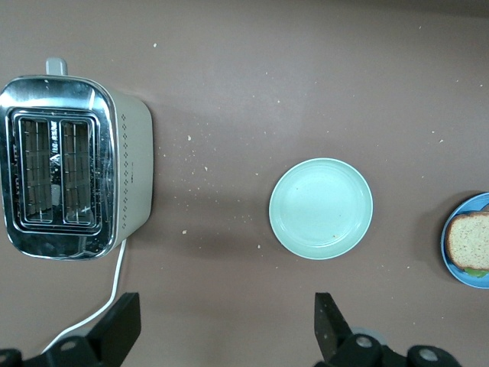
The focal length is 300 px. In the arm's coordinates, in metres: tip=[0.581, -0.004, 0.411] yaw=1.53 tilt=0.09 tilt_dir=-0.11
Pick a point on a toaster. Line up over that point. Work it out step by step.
Toaster: pixel (77, 137)
Going straight down, the gripper lands at: (243, 180)
Gap right in the image ≈ -0.230 m
Gap up in the image ≈ 0.090 m
Image right, in the arm's axes = (cos(yaw), sin(yaw)) = (cos(1.53), sin(1.53)) = (0.041, 0.999)
Image up, in the arm's axes = (-sin(yaw), cos(yaw)) = (-0.999, 0.041)
Move = gap right · image right + gap up · image up = -0.230 · (0.041, 0.999) + 0.090 · (-0.999, 0.041) = (-0.099, -0.226) m
Goal = tip + move = (0.581, -0.004) + (-0.099, -0.226) = (0.482, -0.230) m
Distance to move = √((-0.099)² + (-0.226)²) = 0.247 m
Already lined up (within 0.02 m)? 0.247 ≥ 0.02, so no
